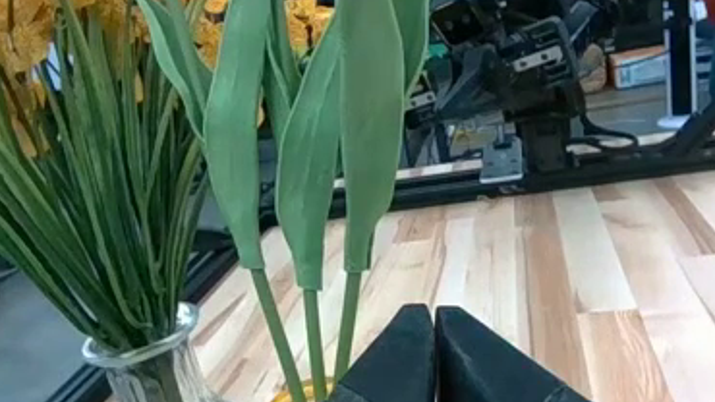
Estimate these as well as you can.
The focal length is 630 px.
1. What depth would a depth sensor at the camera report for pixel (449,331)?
Somewhere near 0.092 meters.
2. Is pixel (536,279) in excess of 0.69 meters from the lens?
no
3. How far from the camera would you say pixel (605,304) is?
0.467 meters, roughly.
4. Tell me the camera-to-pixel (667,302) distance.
Somewhere near 0.449 meters.
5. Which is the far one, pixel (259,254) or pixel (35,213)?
pixel (35,213)
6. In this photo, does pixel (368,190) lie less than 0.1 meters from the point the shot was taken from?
no
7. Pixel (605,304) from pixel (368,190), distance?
That's roughly 0.357 meters.
